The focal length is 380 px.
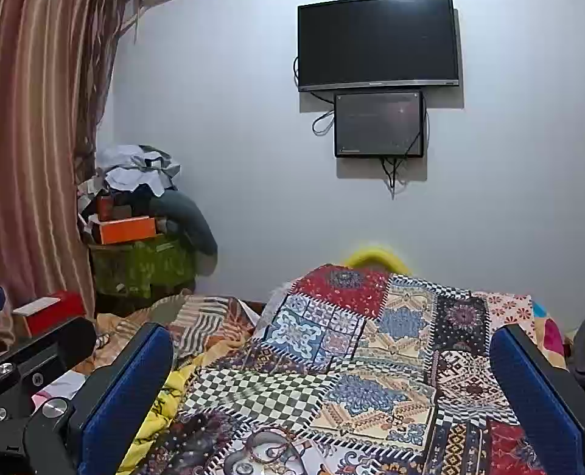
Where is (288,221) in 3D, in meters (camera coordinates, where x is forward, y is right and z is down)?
(1.868, -0.019, -0.078)

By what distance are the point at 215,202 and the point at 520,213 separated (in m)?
1.529

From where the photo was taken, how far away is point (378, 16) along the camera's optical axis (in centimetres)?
143.5

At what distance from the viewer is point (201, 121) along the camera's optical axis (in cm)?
195.3

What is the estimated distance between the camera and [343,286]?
1.018 meters

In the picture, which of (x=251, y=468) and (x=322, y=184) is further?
(x=322, y=184)

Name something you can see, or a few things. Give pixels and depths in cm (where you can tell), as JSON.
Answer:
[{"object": "patchwork bedspread", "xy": [401, 429], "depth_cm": 46.9}, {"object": "bangle", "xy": [270, 447]}]

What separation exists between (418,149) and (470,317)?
0.854 m

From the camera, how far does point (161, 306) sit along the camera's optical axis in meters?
1.378

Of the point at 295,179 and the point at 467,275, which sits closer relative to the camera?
the point at 467,275

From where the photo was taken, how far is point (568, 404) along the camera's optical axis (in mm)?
69

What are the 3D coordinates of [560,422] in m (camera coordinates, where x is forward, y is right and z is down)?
(0.068, 0.066, 0.048)

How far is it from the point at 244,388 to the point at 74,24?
7.548ft

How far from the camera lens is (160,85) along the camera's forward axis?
6.633 feet

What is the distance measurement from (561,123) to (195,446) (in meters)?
1.719

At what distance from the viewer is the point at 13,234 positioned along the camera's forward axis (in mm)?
1529

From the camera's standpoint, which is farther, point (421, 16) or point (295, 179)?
point (295, 179)

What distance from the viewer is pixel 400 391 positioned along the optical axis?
1.875 feet
